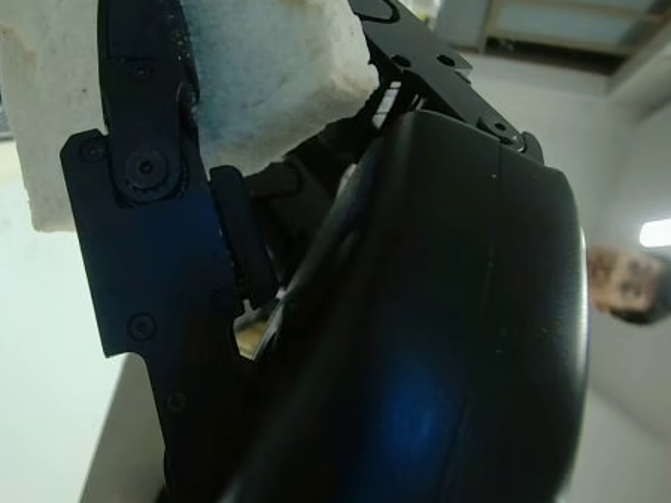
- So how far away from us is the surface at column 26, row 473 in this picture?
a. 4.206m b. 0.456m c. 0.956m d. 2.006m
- b
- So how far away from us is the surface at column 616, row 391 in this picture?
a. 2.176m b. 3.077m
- b
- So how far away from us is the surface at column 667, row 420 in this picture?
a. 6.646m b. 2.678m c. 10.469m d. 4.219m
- b
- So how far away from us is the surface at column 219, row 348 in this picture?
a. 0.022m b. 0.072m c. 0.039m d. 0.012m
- b
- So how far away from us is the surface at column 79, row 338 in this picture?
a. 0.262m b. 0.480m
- b
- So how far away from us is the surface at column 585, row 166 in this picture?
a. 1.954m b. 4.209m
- b
